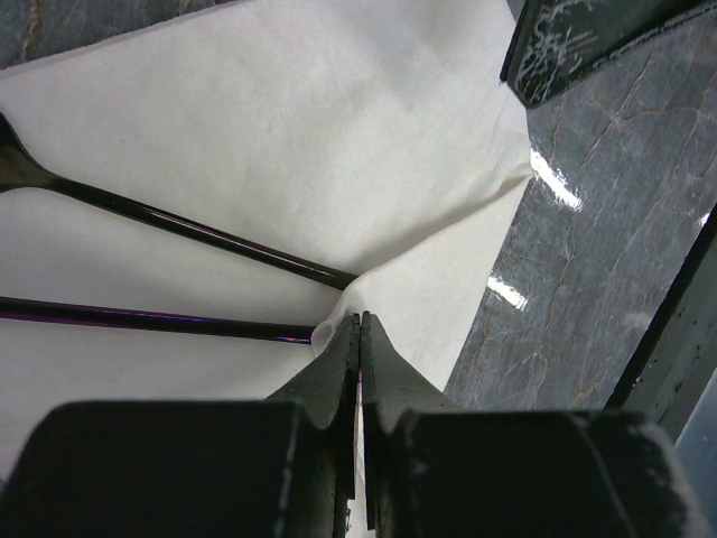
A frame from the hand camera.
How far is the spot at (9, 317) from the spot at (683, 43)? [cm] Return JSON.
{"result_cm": 30.3}
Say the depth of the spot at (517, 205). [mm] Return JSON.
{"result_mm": 180}
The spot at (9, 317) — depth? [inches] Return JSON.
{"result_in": 4.1}
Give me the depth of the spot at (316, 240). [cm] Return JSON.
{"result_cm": 14.1}
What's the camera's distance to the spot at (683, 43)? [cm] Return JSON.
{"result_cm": 22.2}
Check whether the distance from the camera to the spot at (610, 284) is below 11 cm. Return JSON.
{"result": false}
